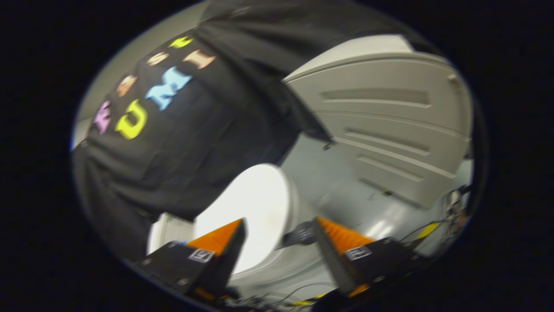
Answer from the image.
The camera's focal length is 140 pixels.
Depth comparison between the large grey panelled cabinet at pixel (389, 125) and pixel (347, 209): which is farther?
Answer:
pixel (347, 209)
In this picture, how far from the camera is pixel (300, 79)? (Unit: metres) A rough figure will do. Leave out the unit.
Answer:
0.24
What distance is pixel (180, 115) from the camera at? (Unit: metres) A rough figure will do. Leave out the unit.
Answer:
0.80
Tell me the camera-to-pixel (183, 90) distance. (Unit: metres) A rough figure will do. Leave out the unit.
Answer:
0.76
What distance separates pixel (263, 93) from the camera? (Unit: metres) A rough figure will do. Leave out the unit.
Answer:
1.01
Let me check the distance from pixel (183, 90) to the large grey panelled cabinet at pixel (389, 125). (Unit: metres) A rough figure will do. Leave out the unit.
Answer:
1.23
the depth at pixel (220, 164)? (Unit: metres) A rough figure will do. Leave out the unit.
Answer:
1.00
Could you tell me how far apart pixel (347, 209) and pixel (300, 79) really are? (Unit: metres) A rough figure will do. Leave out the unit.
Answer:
0.54
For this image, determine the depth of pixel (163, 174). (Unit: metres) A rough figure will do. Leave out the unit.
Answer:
0.81
